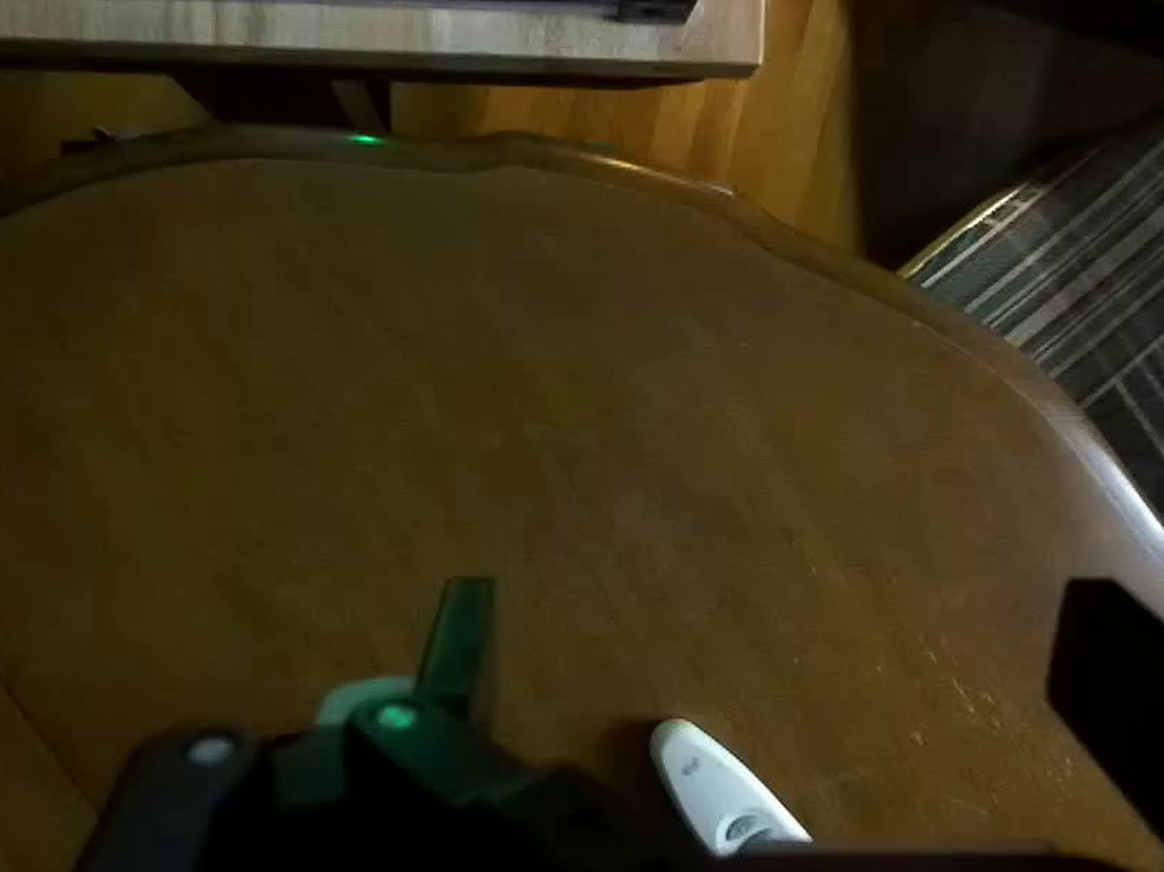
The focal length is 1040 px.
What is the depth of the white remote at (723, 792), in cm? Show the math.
True size ≈ 4.4 cm
Opposite edges: (688, 825), (748, 769)
Size in the image = √((748 − 688)² + (825 − 769)²) = 82 px
Distance from the camera = focal length × true size ÷ size in the image = 1040 × 4.4 ÷ 82 = 55.8 cm
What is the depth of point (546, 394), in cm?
55.1
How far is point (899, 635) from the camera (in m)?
0.582
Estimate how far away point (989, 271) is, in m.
0.852
